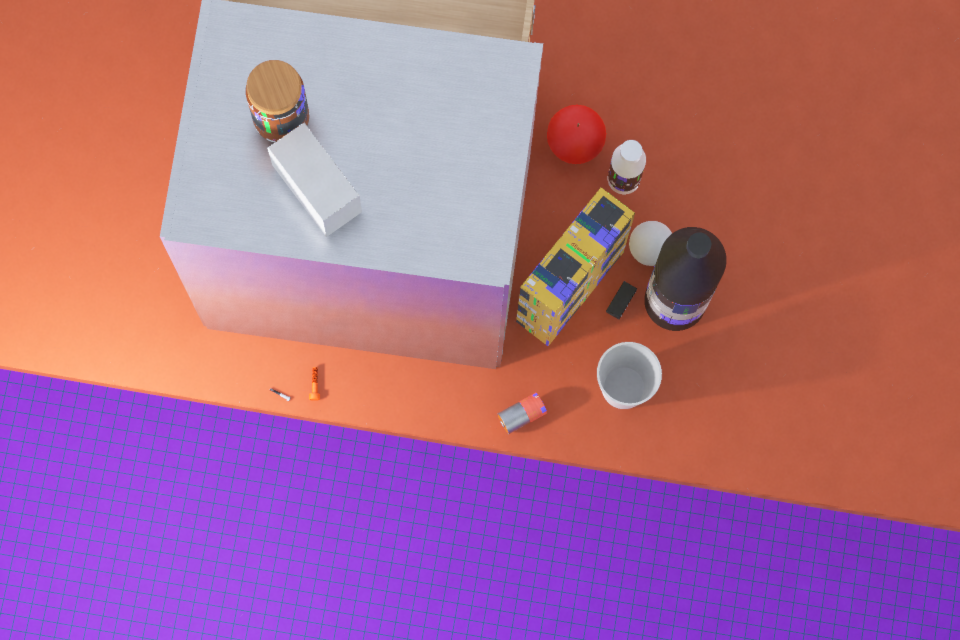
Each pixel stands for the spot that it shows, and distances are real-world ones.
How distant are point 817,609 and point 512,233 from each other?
1280mm

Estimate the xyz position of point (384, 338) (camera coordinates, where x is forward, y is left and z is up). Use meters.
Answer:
(3.001, 0.129, -0.025)

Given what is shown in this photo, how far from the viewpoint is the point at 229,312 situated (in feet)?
9.771

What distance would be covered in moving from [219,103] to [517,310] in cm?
62.6

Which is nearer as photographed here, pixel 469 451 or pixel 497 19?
pixel 497 19

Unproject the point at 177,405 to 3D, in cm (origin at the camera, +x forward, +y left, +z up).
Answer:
(372.1, 50.8, -14.4)

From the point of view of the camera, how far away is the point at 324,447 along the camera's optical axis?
3.708m

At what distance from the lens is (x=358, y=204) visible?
260.7 centimetres

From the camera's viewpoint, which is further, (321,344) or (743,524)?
(743,524)

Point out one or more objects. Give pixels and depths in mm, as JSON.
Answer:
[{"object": "block", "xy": [621, 300], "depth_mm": 3108}, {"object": "bottle", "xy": [626, 167], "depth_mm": 3052}]

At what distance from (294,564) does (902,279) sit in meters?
1.145

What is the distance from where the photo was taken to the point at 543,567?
144.41 inches

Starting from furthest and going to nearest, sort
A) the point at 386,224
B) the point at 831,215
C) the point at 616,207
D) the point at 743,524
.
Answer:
the point at 743,524 > the point at 831,215 > the point at 616,207 > the point at 386,224

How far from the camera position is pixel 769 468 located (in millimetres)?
3071

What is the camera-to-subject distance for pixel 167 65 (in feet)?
10.468

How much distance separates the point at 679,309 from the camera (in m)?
2.987

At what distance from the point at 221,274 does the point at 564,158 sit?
23.24 inches

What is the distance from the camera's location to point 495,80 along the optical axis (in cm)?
268.6
